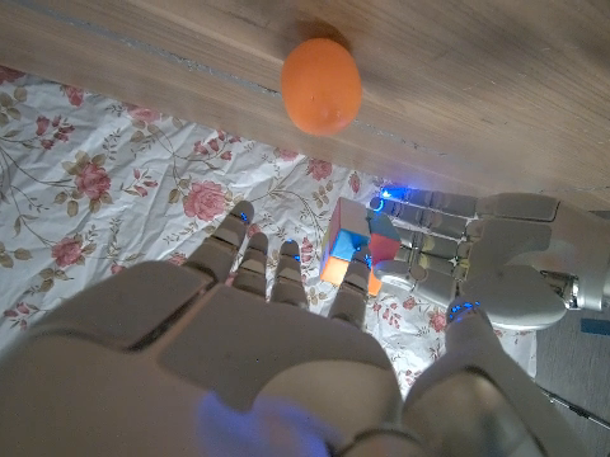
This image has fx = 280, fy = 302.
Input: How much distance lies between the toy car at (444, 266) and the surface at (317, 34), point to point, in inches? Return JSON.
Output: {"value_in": null}
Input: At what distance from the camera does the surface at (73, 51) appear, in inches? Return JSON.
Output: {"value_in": 15.5}
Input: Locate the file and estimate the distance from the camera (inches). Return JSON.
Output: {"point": null, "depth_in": null}
